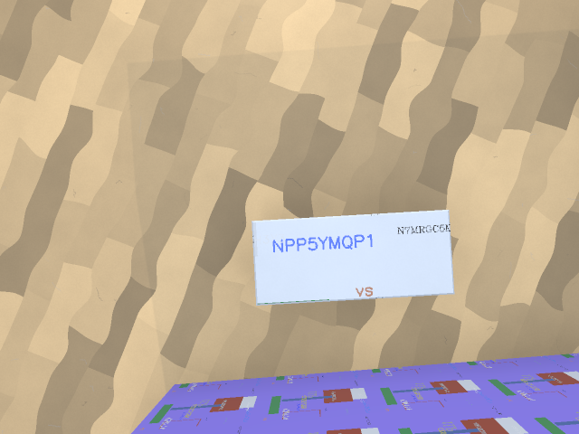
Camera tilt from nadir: 3 deg
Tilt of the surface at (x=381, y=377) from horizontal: 90 deg
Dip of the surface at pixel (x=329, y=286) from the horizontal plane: 0 deg
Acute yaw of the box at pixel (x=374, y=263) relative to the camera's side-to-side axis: 3 deg
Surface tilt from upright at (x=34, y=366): 90 deg
